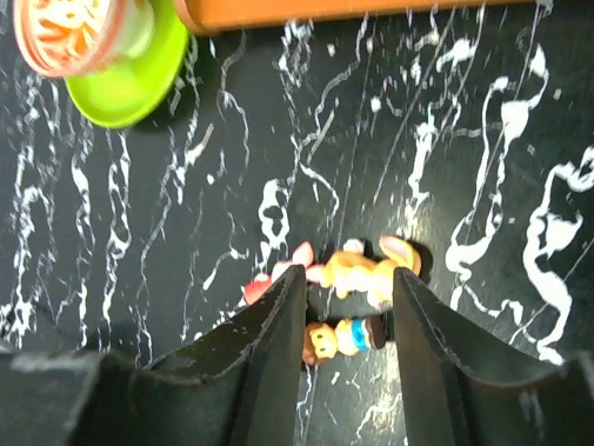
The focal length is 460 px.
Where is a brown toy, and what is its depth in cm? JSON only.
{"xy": [361, 334], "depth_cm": 25.3}
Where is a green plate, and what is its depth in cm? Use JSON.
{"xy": [115, 97], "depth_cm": 37.1}
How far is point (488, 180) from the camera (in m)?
0.240
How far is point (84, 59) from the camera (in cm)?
30.7
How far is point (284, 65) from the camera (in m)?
0.303
